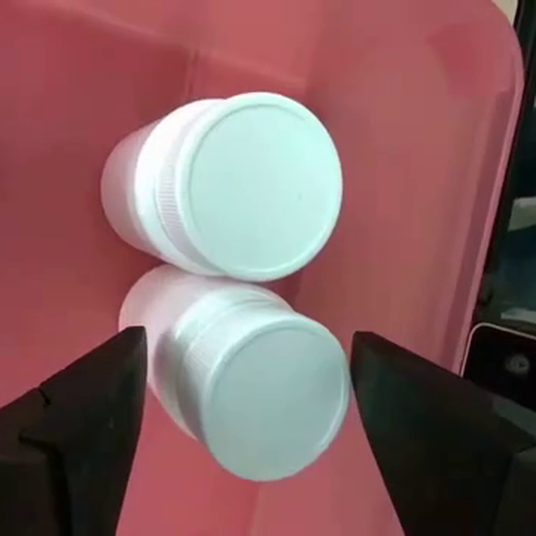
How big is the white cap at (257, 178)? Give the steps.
Actual size ≈ 3.5 cm
Endpoints: (213, 267), (295, 104)
Size in pixels = √((295 - 213)² + (267 - 104)²) = 182 px
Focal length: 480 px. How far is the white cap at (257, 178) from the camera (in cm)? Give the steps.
Distance from the camera = focal length × actual size / size in pixels = 480 × 3.5 / 182 = 9.2 cm
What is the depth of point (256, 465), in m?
0.100
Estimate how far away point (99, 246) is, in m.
0.153
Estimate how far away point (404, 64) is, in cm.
14.2
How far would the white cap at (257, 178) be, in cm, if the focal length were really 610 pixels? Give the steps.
Distance from the camera = focal length × actual size / size in pixels = 610 × 3.5 / 182 = 11.7 cm
